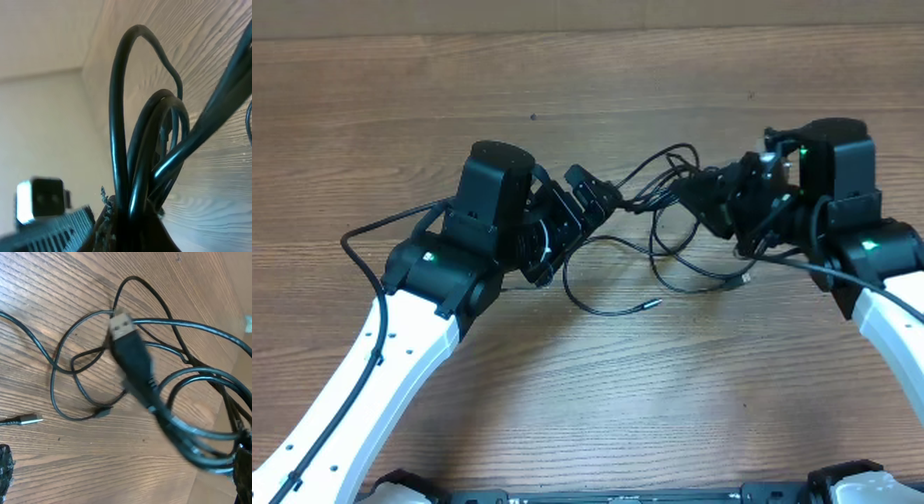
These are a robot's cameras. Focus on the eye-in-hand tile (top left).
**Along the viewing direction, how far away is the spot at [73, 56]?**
Approximately 33.9 inches

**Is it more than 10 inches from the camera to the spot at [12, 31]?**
Yep

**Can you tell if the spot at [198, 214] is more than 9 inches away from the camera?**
Yep

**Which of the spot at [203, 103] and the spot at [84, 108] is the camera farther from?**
The spot at [84, 108]

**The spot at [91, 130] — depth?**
Approximately 39.4 inches

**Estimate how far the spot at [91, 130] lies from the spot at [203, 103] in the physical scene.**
Approximately 27.1 inches

